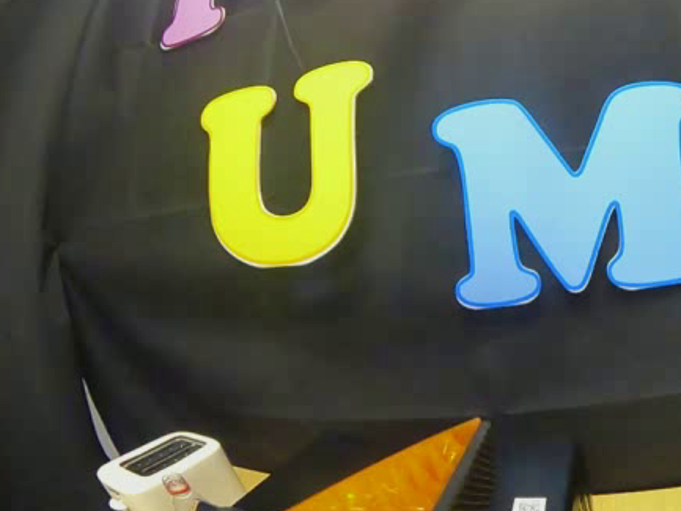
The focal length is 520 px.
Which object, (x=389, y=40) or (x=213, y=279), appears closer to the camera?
(x=389, y=40)

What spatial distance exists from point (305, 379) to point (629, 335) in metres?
0.475

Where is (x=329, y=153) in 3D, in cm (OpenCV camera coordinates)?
(-2.1, -15.8, 70.3)

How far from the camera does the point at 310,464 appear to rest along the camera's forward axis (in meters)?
0.558

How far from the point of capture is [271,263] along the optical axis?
0.757 m

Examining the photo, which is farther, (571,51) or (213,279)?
(213,279)

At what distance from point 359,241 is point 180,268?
359mm

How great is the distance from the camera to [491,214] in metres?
0.608

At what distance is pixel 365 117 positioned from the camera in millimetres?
680

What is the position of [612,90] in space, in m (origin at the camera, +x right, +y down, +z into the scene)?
(0.326, -0.239, 0.526)

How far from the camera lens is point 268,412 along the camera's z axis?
0.797 meters

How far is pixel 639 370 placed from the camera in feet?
1.742

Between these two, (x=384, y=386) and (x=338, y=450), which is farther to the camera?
(x=384, y=386)

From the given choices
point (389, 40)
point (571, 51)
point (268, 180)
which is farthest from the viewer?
point (268, 180)

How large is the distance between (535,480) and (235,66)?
78.6 centimetres

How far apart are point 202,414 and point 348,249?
18.66 inches

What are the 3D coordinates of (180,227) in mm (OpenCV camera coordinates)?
(-289, -46, 846)

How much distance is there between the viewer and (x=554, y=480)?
0.402 m

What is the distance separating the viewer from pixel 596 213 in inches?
21.51

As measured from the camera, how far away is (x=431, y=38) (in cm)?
63.4

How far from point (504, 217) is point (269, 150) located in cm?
37.5

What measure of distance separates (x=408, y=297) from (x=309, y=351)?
190 mm

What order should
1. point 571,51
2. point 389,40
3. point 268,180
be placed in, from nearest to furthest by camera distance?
point 571,51 → point 389,40 → point 268,180
